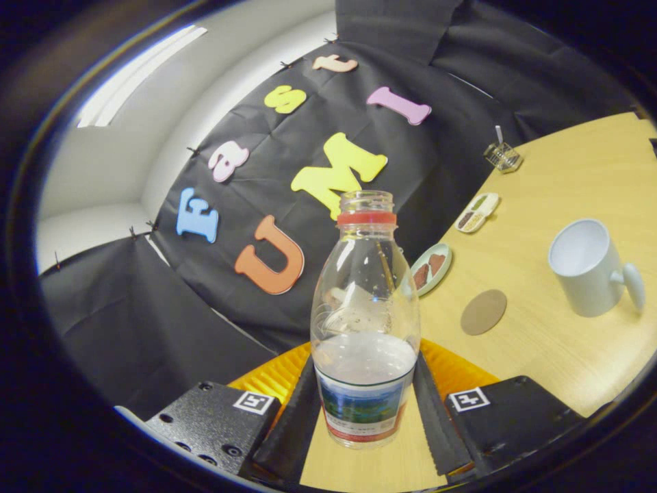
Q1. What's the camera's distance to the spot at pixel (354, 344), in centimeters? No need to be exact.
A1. Approximately 9 centimeters.

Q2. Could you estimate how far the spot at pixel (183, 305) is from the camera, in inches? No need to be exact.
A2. 36 inches.

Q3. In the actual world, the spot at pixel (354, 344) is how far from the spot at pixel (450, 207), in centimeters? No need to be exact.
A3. 85 centimeters

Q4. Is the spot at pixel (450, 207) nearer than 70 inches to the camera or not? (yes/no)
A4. Yes.

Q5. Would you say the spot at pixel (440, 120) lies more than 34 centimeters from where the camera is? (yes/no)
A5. Yes.

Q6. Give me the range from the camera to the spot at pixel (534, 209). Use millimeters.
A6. Around 326 millimeters.

